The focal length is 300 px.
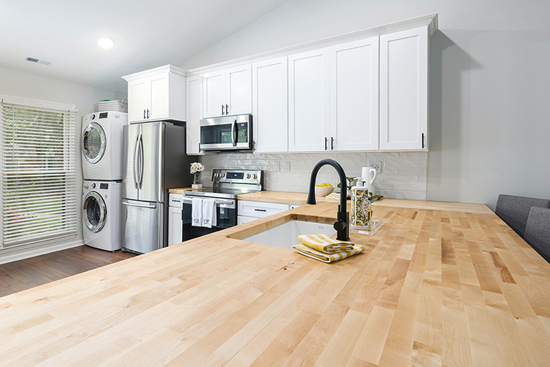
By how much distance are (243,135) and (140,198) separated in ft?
5.25

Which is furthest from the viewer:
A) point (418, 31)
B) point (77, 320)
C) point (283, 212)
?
point (418, 31)

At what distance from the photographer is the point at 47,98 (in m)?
3.79

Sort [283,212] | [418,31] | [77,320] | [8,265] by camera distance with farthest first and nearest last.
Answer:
[8,265]
[418,31]
[283,212]
[77,320]

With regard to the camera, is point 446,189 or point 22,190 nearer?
point 446,189

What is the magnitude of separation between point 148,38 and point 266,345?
3.75m

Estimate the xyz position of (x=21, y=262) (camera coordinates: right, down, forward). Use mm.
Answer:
(-3150, 979, 3519)

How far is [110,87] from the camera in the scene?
4.47 m

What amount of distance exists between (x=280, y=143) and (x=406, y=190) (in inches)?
51.0

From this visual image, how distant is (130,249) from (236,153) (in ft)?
6.26

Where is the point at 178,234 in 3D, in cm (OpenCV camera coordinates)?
(-120, 62, 363)

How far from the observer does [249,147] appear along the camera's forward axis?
11.0 ft

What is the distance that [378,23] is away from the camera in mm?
3015

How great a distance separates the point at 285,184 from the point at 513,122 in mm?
2112

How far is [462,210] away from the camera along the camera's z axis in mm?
2336

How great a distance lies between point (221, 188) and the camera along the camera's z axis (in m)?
3.70

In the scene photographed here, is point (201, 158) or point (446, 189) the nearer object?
point (446, 189)

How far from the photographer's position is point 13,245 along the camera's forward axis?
3.57m

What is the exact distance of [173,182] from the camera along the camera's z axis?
12.3 feet

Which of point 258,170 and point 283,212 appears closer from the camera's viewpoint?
point 283,212

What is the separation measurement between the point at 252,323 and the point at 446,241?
1.06 meters

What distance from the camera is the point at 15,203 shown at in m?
3.59

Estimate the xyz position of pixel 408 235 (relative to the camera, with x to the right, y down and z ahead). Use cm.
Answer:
(60, 23, 146)
